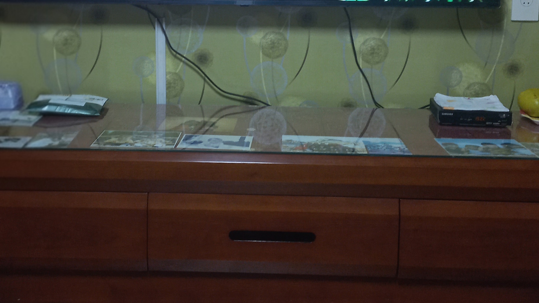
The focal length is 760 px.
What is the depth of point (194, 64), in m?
2.194
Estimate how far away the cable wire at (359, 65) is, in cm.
220.9
